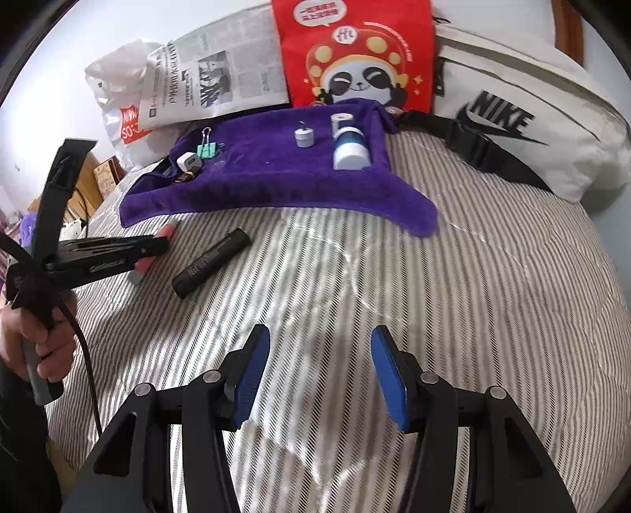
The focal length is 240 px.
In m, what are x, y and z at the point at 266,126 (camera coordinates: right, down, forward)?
(-0.088, -0.230, 0.341)

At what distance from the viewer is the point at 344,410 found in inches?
4.70

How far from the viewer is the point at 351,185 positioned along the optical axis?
0.192m

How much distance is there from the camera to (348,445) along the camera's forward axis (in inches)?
4.20

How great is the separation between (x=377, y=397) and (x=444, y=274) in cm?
9.9

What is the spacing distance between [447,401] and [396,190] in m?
0.159

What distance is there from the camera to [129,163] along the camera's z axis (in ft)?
1.287

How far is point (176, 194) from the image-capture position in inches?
9.03

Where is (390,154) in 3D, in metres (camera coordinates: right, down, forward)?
(0.086, -0.140, 0.269)

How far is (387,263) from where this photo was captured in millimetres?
176

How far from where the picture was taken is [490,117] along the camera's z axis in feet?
0.711

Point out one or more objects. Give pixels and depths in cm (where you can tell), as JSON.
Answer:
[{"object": "white Nike bag", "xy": [532, 115]}, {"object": "pink tube", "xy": [166, 233], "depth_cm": 22.7}, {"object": "red panda bag", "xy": [355, 55]}, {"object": "newspaper", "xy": [213, 83], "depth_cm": 29.9}]

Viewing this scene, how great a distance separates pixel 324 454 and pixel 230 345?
94 millimetres

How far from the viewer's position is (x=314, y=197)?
0.212 metres

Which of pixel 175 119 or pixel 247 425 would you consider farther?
pixel 175 119

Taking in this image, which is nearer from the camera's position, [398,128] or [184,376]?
[184,376]

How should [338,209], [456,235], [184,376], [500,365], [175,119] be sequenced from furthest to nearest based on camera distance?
[175,119]
[338,209]
[456,235]
[184,376]
[500,365]

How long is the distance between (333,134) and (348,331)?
0.908 ft
